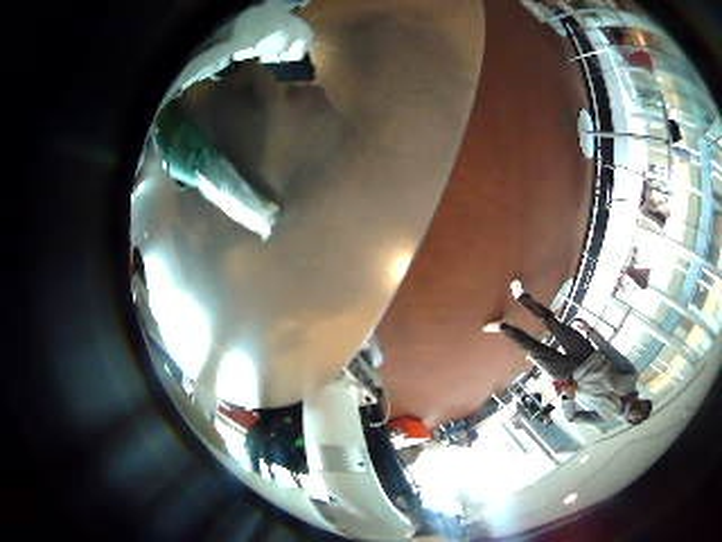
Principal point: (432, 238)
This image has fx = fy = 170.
Q1. Which one is deeper in the image, the spot at (395, 376) or the spot at (339, 222)?
A1. spot at (395, 376)

Q2. between the spot at (560, 220) and the spot at (404, 186) which is further from camera
A2. spot at (560, 220)

Q3. Depth check: which is nearer the camera, the spot at (531, 100) or the spot at (314, 287)?
A3. spot at (314, 287)

Q4. How far from the camera would you say the spot at (452, 326) is? Answer in centimetres. Number only.
A4. 127.0

